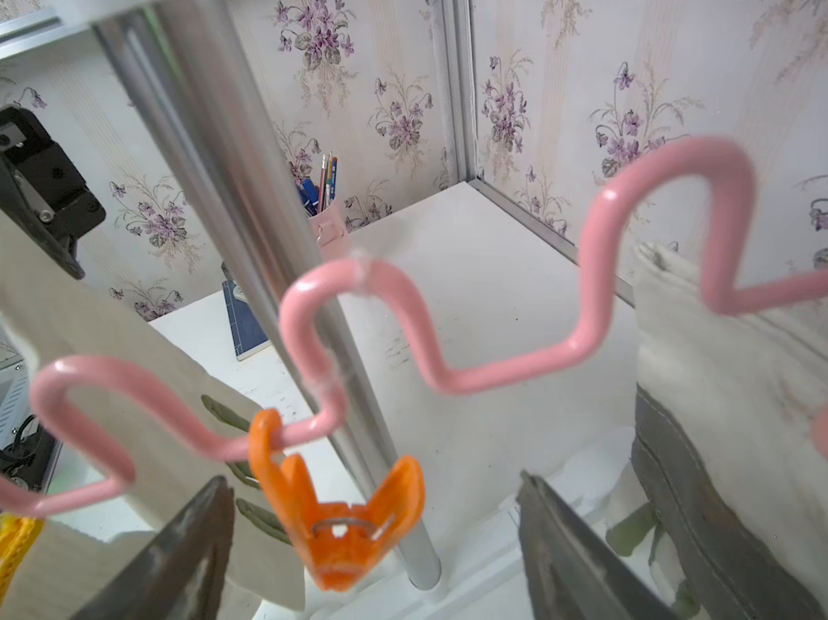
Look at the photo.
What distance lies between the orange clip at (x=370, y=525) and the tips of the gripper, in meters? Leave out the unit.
0.009
